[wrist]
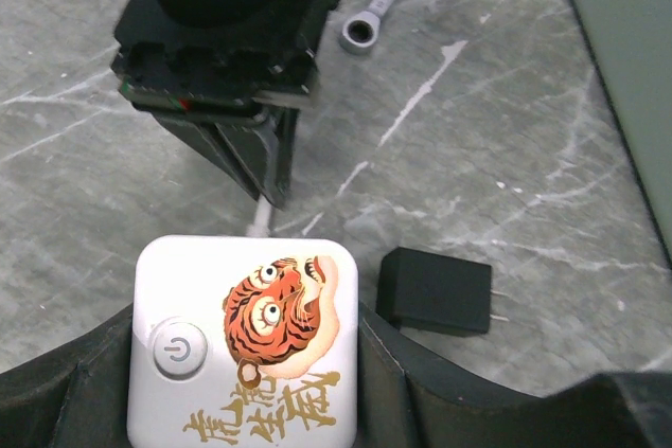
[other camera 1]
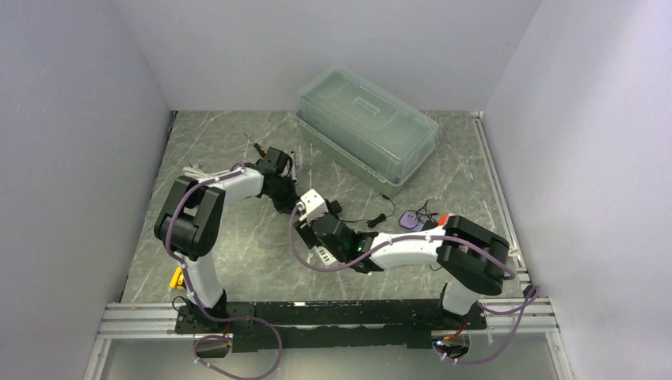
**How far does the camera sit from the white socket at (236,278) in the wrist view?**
11.2 centimeters

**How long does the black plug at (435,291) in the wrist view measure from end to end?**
5.3 centimeters

